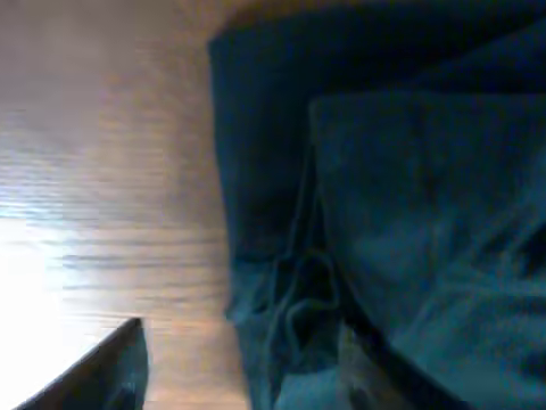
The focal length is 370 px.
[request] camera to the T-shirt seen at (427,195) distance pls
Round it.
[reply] 5 inches.
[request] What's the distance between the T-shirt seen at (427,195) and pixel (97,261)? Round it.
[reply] 5 inches.
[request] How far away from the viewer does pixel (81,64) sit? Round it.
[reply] 4 inches.
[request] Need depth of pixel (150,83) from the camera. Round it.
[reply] 4 inches.
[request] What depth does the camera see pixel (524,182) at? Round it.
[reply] 5 inches.
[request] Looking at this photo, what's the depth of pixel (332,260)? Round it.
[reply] 5 inches.
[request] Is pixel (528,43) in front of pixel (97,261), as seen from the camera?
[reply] Yes.
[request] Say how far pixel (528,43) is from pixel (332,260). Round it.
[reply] 3 inches.
